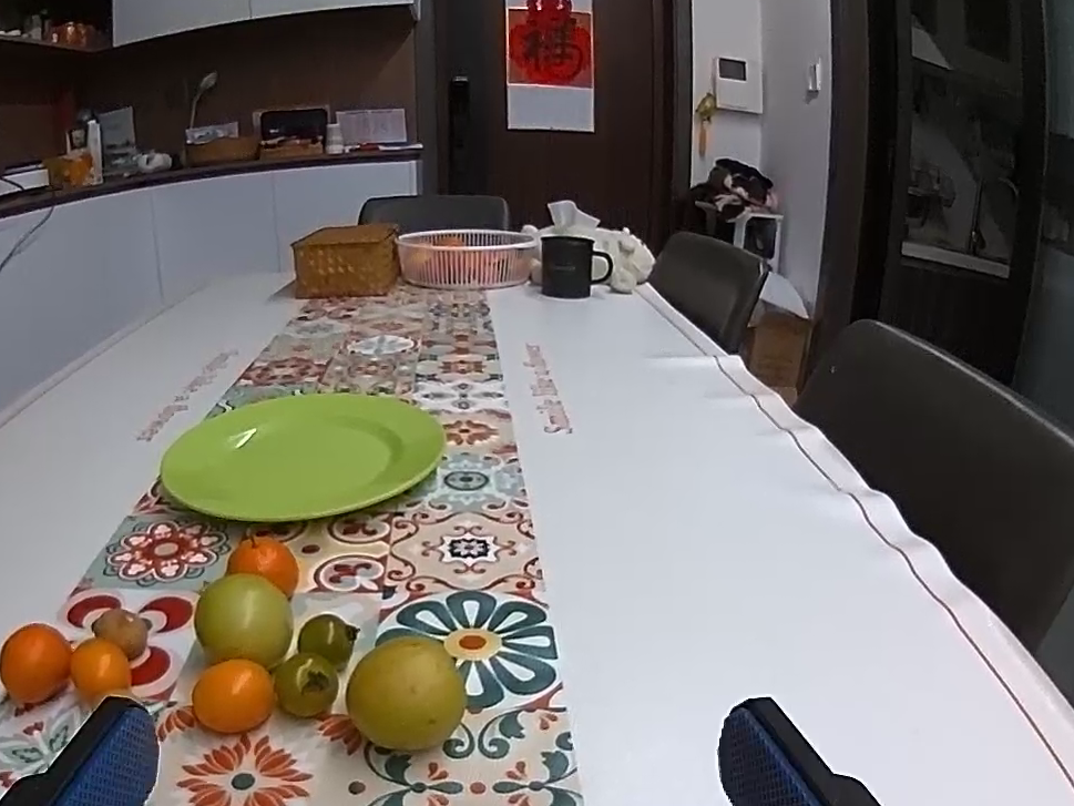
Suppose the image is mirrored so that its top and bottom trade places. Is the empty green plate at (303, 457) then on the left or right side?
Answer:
left
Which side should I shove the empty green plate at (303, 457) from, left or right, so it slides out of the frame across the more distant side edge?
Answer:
left
